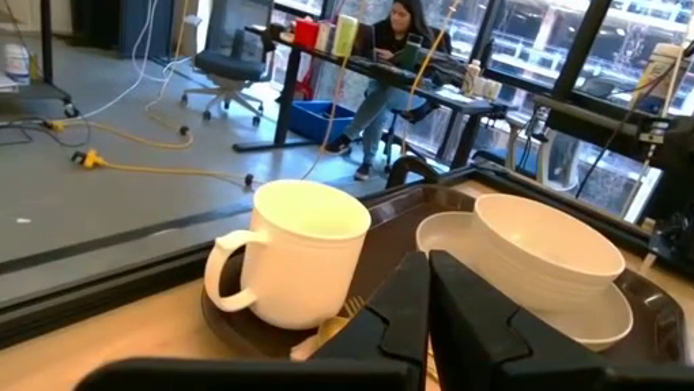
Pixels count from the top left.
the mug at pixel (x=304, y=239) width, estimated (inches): 3.6
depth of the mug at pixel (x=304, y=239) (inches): 11.4
